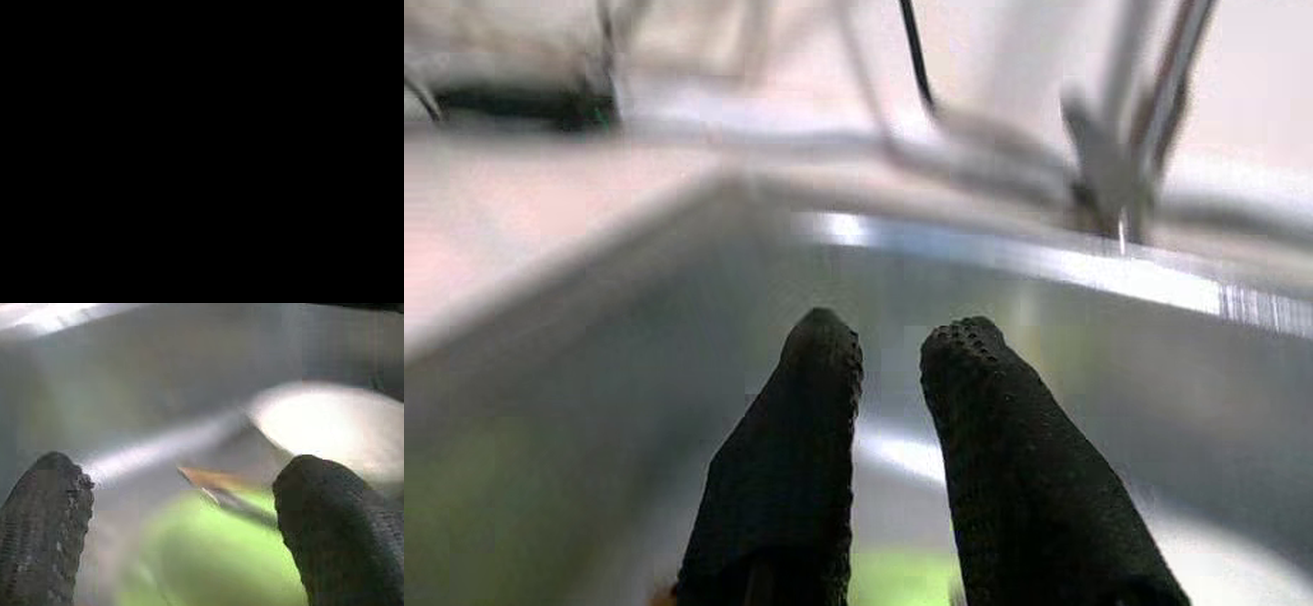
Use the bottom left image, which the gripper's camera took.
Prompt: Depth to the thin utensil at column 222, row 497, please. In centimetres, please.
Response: 49.3 centimetres

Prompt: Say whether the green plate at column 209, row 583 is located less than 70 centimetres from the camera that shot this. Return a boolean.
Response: true

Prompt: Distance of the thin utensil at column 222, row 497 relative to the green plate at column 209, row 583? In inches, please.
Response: 4.3 inches

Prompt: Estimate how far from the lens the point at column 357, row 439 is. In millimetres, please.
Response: 519 millimetres

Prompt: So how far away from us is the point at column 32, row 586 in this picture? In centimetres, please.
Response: 6.3 centimetres

